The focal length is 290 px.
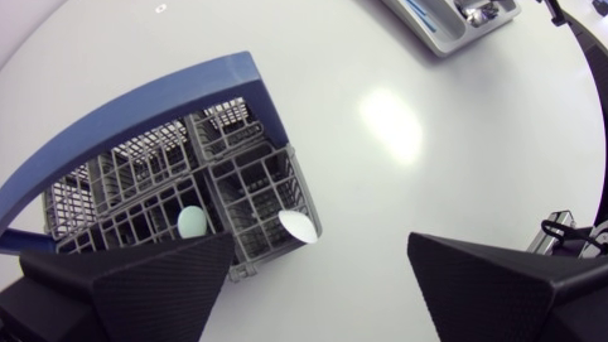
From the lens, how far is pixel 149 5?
1.191 ft

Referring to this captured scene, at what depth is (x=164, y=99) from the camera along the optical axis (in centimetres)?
9.6

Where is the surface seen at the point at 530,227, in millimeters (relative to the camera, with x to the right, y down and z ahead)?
(315, 81, 302)

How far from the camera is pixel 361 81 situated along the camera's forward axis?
0.337 metres

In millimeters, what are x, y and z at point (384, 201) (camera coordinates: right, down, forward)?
(88, 34, 306)

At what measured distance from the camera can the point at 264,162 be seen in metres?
0.185

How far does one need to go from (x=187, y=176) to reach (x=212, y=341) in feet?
0.672

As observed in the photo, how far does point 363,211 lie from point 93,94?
1.333ft

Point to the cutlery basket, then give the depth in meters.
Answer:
(239, 196), 0.190 meters

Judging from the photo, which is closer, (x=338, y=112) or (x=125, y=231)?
(x=125, y=231)

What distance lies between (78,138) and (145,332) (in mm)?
81

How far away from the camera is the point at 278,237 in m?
0.183

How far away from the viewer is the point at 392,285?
0.286m

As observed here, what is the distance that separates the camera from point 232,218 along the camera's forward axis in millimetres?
181

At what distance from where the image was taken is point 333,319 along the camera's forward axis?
0.277 metres

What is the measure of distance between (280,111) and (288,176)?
151 mm

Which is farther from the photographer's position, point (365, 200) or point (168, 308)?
point (365, 200)

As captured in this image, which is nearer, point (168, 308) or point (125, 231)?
point (168, 308)
